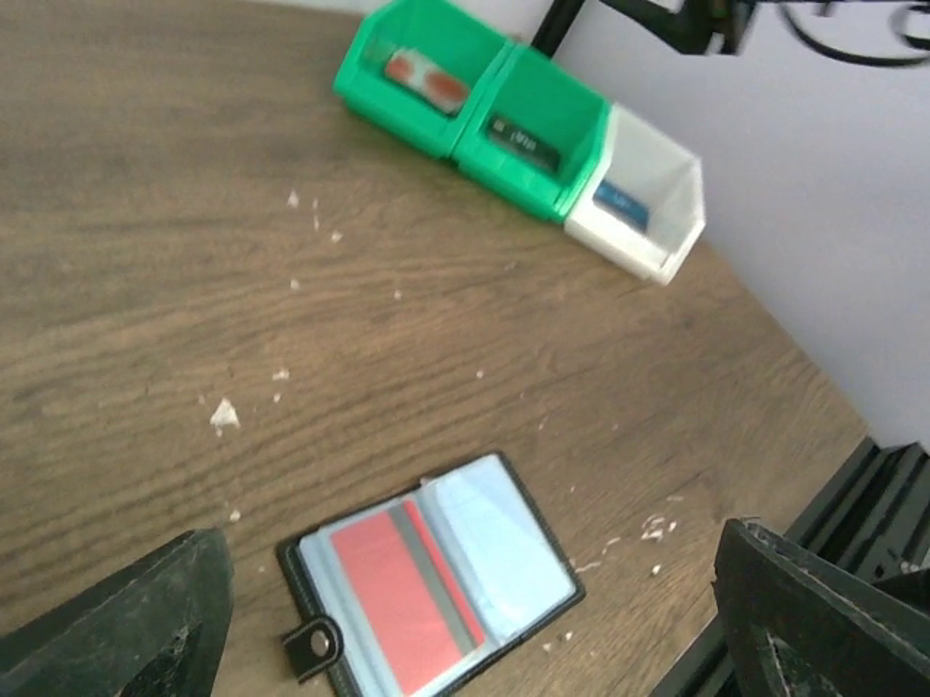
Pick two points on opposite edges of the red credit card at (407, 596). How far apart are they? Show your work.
Real size ≈ 5.1 cm
Opposite edges: (367, 616), (453, 575)
Size in the image = √((453 - 367)² + (616 - 575)²) = 95 px
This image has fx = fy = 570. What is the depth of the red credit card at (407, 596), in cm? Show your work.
Distance from the camera = focal length × real size / size in the image = 570 × 5.1 / 95 = 30.6 cm
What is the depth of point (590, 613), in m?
0.345
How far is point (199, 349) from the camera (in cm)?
33.2
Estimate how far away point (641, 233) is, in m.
0.642
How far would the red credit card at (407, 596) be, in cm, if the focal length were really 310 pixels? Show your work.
Distance from the camera = focal length × real size / size in the image = 310 × 5.1 / 95 = 16.6 cm
